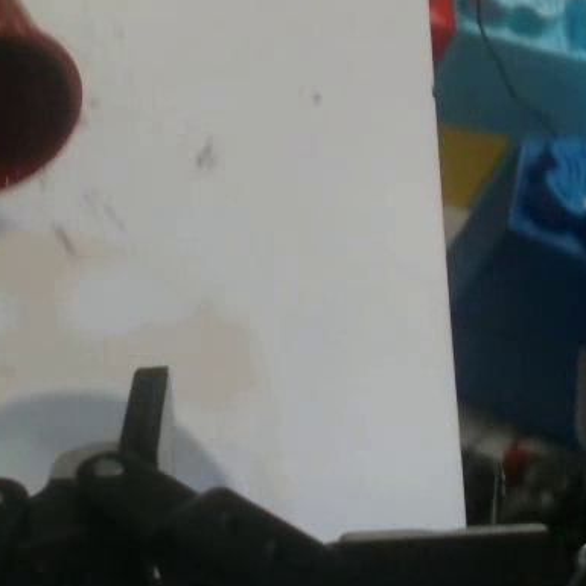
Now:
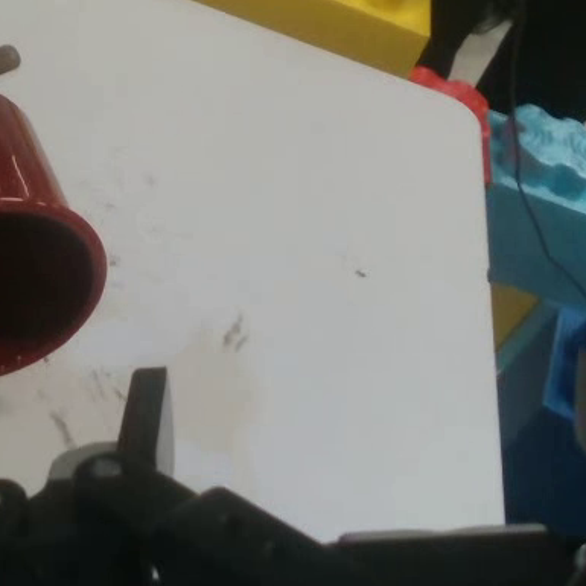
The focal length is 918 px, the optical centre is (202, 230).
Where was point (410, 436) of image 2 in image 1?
[364, 225]
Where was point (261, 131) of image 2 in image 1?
out of view
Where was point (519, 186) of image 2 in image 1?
[482, 30]
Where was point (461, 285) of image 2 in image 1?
[409, 101]
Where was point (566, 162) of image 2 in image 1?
[526, 1]
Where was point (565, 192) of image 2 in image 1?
[526, 31]
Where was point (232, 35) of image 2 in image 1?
out of view
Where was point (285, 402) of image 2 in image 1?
[254, 206]
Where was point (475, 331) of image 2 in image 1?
[422, 137]
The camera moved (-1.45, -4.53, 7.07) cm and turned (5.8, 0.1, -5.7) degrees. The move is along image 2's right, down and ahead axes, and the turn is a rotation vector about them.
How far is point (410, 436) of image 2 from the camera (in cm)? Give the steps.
In image 1: (364, 225)
Lens distortion: small
Corrected for the turn = (364, 225) rotated by (-5.8, -0.1, 5.7) degrees = (358, 334)
Shift in y = 334 - 436 = -102 px
Pixels from centre = 334 - 230 = 104 px
Depth = (focal length * move down - pixels from centre * move ahead) / shift = (918 * (-4.53) - 104 * 7.07) / (-102) = (-4158.54 - 735.28) / (-102) = -4893.82 / (-102) = 48.0 cm
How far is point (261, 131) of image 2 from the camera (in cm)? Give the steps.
In image 1: out of view, so can't triangulate
Depth ~ 63.6 cm
